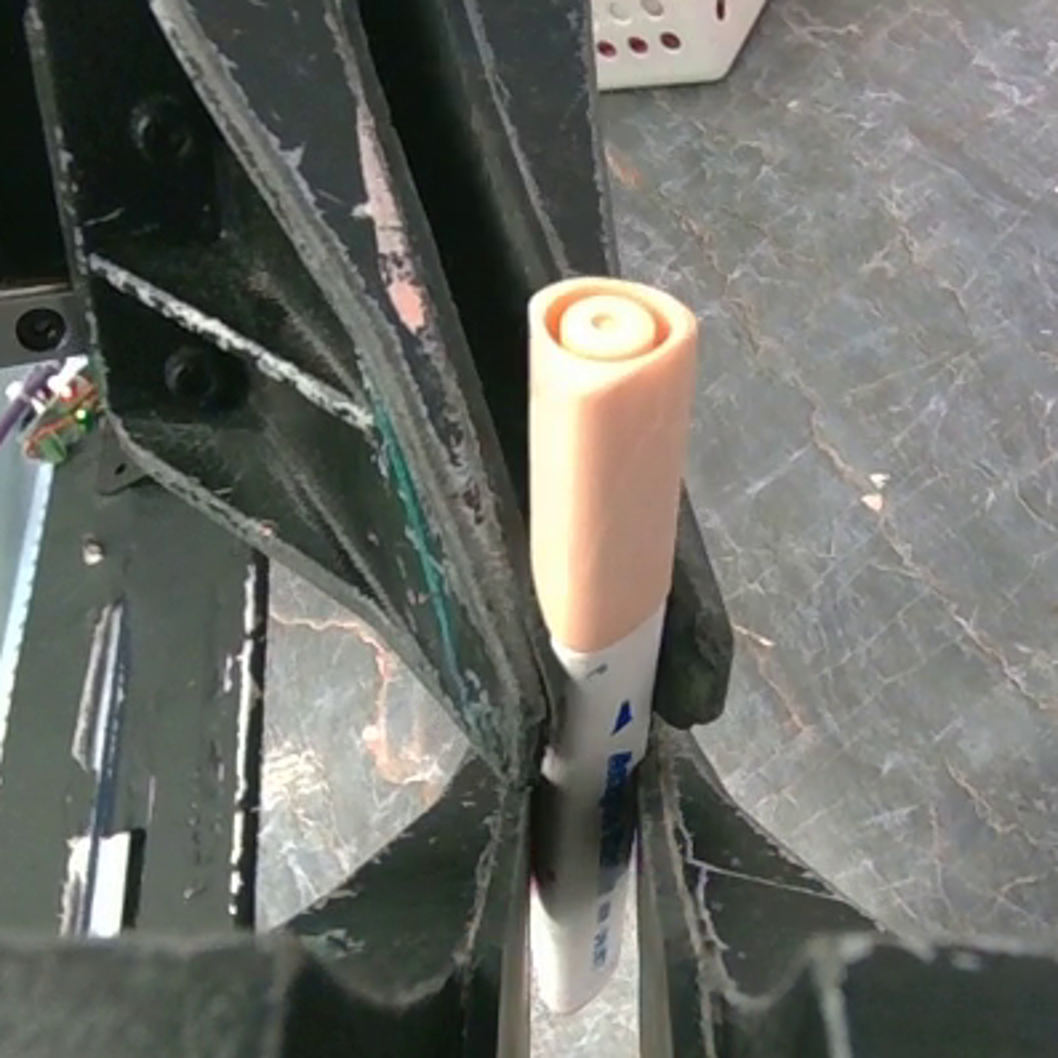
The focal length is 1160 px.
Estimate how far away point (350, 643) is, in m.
0.38
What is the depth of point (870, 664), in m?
0.29
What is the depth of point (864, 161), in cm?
38.4
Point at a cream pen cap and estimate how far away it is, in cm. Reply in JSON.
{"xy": [614, 329], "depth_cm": 8.1}
